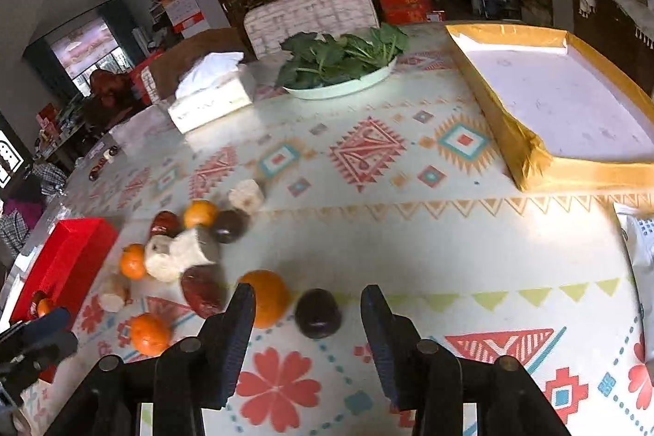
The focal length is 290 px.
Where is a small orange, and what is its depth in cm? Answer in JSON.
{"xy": [270, 291], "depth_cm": 15.5}
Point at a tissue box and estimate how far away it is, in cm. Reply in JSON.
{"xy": [232, 92], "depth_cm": 40.2}
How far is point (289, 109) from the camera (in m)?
0.36
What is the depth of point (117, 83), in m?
2.74
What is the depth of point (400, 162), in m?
0.23
